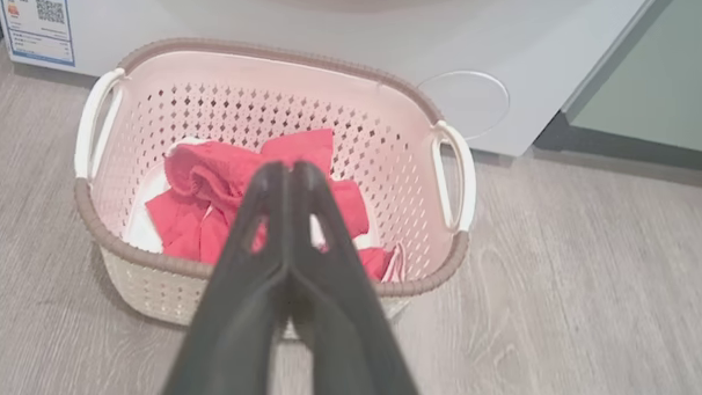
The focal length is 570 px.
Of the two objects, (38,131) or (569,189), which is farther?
(569,189)

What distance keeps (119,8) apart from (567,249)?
57.2cm

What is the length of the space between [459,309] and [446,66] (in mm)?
255

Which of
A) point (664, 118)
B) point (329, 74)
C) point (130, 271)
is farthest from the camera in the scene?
point (664, 118)

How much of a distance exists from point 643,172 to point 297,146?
1.743 feet

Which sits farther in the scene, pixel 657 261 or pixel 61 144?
pixel 657 261

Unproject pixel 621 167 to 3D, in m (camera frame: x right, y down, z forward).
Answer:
(0.380, -0.044, 0.827)

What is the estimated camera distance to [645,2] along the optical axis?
55.8cm

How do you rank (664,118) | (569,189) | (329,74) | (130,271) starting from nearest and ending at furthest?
(130,271), (329,74), (664,118), (569,189)

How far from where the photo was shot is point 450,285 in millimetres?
629

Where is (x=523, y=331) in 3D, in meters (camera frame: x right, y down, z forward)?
(0.177, 0.138, 0.616)

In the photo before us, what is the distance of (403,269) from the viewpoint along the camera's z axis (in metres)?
0.509

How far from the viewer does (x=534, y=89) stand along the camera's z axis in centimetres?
63.0

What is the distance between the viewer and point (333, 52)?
1.918 feet

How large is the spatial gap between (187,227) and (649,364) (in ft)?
1.647

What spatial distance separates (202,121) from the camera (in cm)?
57.6

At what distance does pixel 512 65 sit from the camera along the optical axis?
0.600 m

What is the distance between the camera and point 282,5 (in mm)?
536

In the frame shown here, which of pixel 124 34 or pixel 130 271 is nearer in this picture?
pixel 130 271

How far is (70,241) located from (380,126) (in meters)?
0.328

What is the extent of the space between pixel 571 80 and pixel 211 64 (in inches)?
14.97

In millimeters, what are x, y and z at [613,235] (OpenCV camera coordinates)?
(326, 46, 738)

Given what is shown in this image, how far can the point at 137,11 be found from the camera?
0.543 metres
